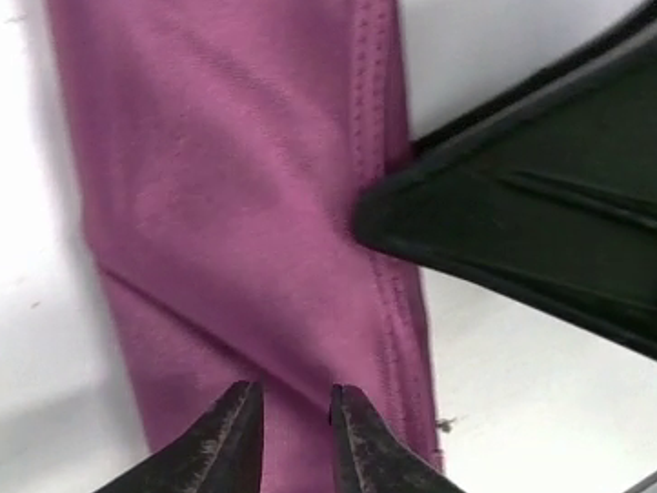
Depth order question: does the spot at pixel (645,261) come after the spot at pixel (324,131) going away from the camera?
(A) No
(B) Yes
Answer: (A)
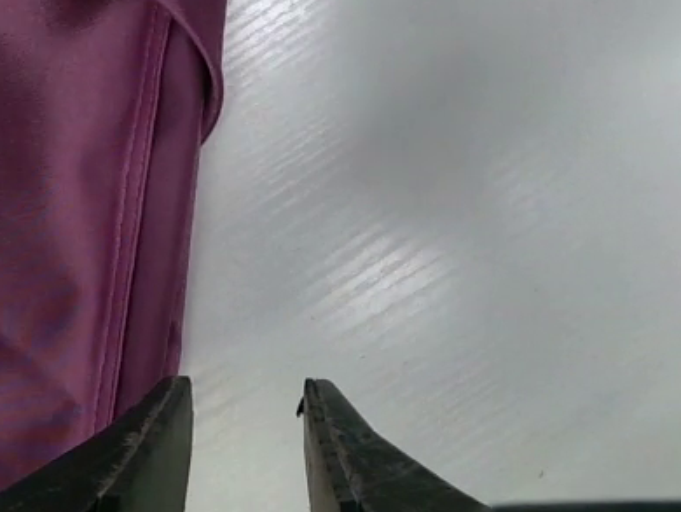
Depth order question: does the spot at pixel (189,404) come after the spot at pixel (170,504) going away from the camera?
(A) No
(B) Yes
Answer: (B)
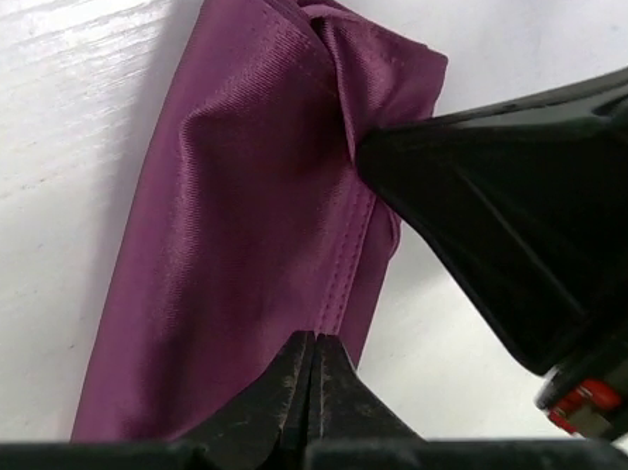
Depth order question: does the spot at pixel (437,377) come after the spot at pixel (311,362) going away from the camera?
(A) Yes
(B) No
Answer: (A)
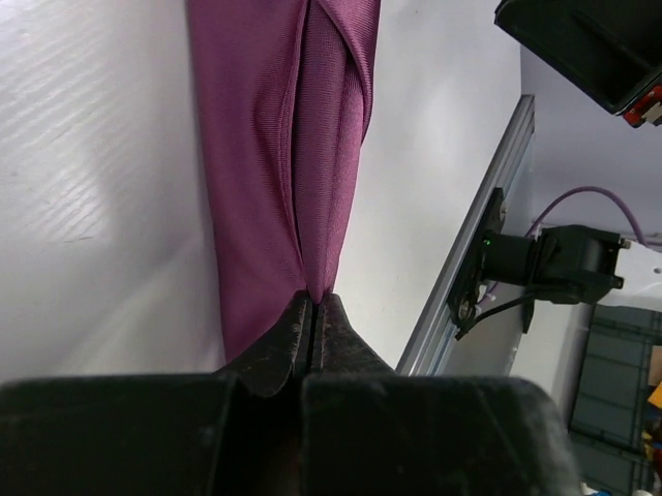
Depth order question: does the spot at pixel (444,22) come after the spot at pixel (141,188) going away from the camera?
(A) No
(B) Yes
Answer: (B)
